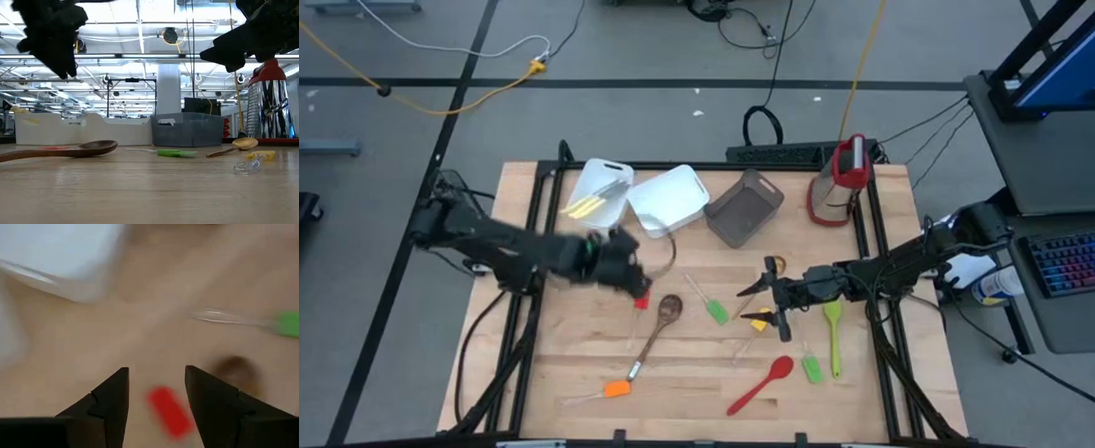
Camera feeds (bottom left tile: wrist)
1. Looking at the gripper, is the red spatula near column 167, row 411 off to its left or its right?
Looks like right.
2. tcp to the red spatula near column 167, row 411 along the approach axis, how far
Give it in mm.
Estimated 89 millimetres.
